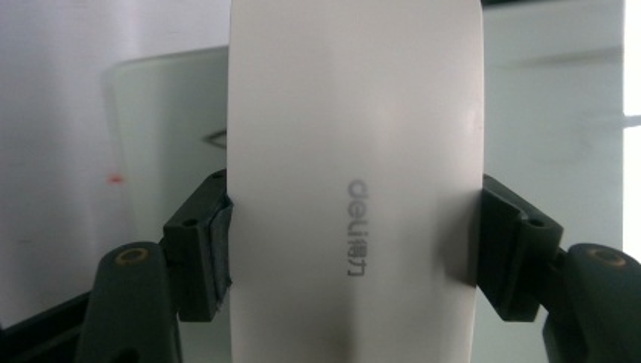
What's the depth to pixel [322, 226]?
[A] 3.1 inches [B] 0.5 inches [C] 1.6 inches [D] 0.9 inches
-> [A]
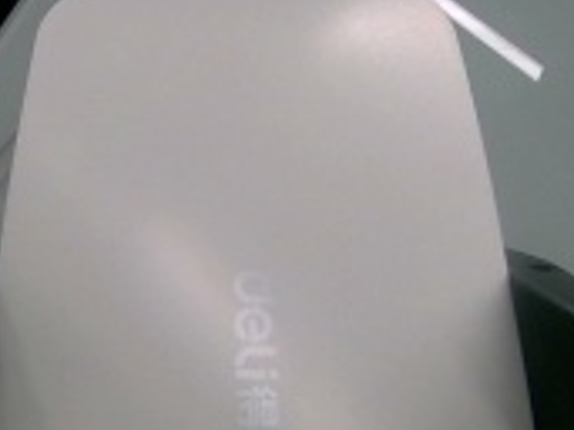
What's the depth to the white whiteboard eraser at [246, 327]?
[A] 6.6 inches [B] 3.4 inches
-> [B]
